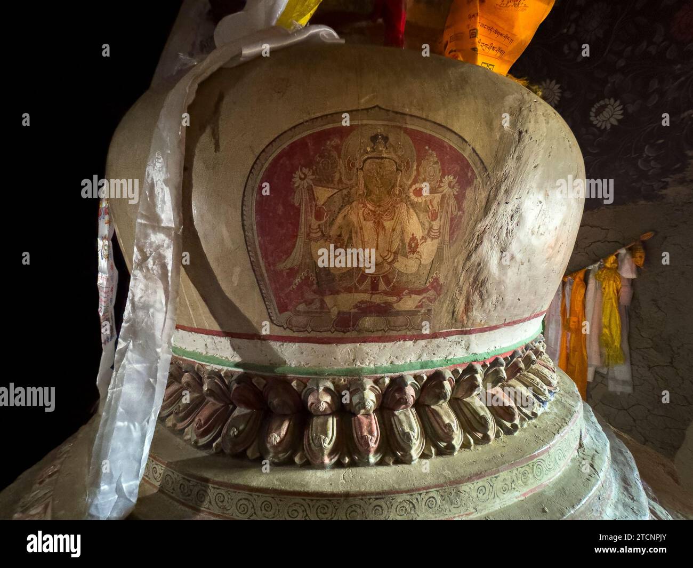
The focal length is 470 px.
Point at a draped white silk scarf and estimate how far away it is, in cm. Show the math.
Position in the image: (156, 288)
Edge pixels: (94, 517), (271, 4)
Span in pixels = sqrt((271 - 94)^2 + (517 - 4)^2) = 543 px
Actual span: about 109.8 cm
Depth = focal length * actual span / span in pixels = 470 * 109.8 / 543 = 95.0 cm
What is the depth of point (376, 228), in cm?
92.4
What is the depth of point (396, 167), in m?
0.918
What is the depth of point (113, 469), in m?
0.953
